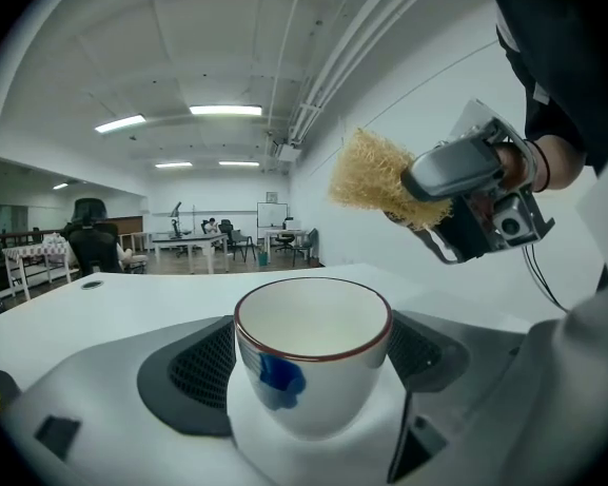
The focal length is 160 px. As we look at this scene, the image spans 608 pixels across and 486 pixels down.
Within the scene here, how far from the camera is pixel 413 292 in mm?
292

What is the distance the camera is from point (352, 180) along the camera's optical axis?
0.091m

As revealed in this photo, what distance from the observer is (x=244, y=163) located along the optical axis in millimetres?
4768

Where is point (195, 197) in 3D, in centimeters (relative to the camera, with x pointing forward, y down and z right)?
(528.3, -167.1, -410.9)

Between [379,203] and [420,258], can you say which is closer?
[379,203]

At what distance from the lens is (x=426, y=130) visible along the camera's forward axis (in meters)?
0.980

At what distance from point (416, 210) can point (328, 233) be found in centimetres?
298.9

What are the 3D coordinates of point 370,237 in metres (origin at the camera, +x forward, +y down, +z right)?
(1.903, -0.064, 0.835)

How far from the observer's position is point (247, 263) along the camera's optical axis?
385.1cm

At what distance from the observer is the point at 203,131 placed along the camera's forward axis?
3386 mm

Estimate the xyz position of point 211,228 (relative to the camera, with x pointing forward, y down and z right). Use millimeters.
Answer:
(5145, -494, -3231)

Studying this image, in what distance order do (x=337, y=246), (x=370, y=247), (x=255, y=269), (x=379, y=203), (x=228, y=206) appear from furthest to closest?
(x=228, y=206) > (x=255, y=269) > (x=337, y=246) > (x=370, y=247) > (x=379, y=203)

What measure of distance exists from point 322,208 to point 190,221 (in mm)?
5163

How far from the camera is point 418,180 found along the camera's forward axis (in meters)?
0.072

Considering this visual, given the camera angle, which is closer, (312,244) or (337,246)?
(337,246)

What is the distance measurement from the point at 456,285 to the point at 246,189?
6.416 m

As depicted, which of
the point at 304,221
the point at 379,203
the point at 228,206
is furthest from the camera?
the point at 228,206

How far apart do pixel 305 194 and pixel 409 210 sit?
14.176ft

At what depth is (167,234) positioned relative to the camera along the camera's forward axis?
15.442ft

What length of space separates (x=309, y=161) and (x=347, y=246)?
2.560 m

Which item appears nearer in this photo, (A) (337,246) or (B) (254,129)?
(A) (337,246)

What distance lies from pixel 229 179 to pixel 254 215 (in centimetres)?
170.6

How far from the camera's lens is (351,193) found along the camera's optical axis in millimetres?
97
